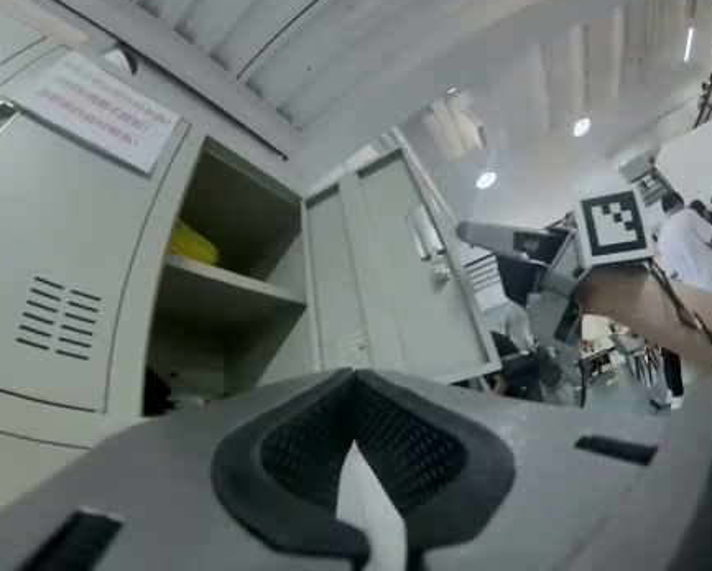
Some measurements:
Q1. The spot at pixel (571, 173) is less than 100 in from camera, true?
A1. no

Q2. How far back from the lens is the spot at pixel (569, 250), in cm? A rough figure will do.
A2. 18 cm

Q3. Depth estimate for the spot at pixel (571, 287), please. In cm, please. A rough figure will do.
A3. 18 cm

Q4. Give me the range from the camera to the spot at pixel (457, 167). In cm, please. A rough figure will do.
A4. 447 cm

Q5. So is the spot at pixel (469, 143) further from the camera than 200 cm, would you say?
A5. yes

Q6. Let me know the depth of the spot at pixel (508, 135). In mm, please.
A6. 3692 mm

